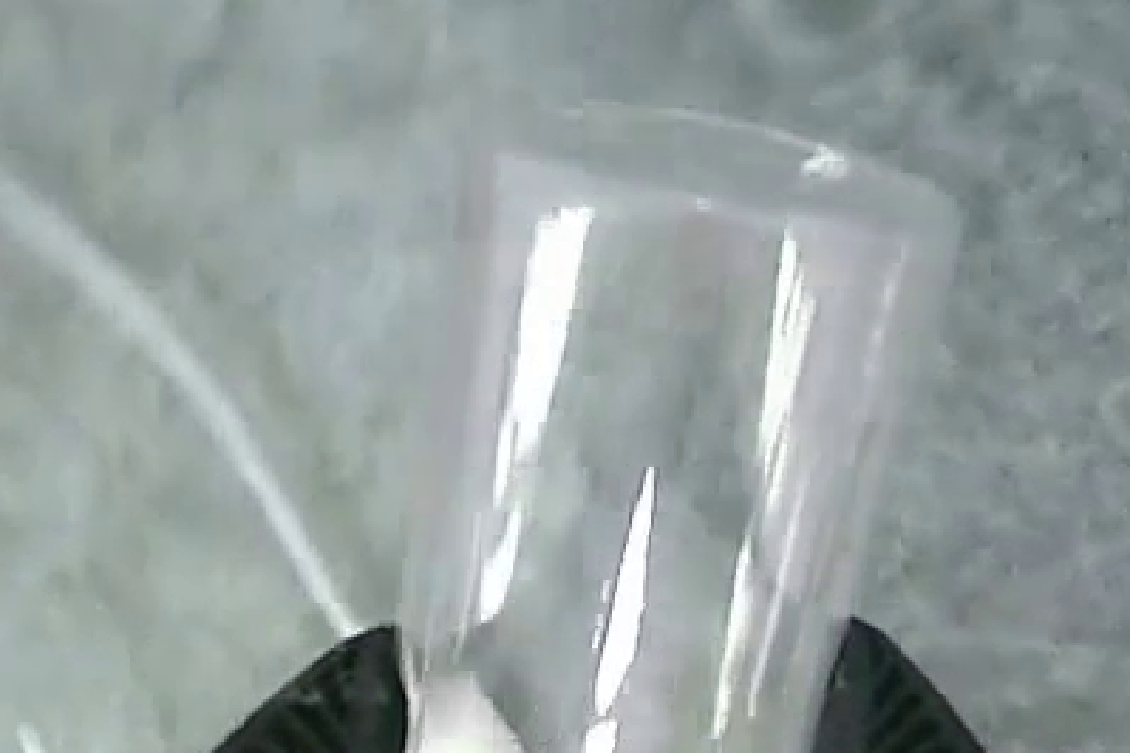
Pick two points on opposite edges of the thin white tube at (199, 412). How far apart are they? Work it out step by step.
True span: about 8.4 cm
Edges: (1, 170), (328, 569)
Apparent span = sqrt((328 - 1)^2 + (569 - 170)^2) = 516 px
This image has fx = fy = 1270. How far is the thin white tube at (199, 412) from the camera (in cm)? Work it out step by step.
Distance from the camera = focal length * true span / apparent span = 1270 * 8.4 / 516 = 20.7 cm
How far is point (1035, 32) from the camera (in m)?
0.19
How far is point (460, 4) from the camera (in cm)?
19.8
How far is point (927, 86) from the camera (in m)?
0.20
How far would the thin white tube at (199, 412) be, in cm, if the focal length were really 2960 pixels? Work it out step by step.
Distance from the camera = focal length * true span / apparent span = 2960 * 8.4 / 516 = 48.2 cm
